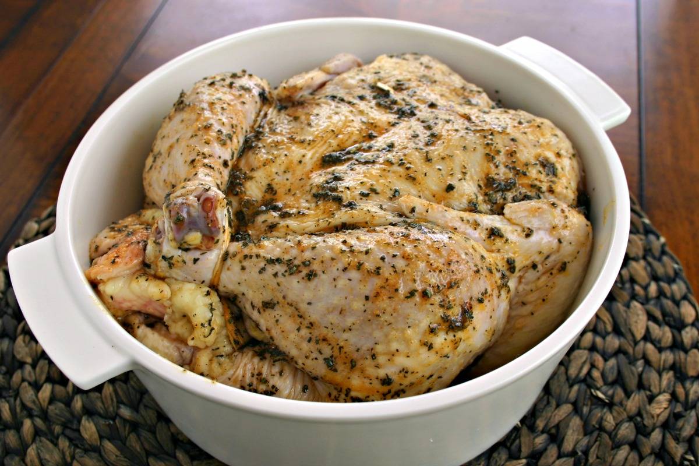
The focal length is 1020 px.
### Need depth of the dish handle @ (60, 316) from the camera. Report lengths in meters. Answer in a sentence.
The picture puts the dish handle @ (60, 316) at a depth of 0.447 meters.

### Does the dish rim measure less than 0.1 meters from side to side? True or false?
false

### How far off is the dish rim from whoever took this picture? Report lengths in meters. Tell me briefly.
The dish rim is at a depth of 0.408 meters.

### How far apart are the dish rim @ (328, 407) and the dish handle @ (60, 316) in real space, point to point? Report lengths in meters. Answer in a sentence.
From the dish rim @ (328, 407) to the dish handle @ (60, 316) it is 0.128 meters.

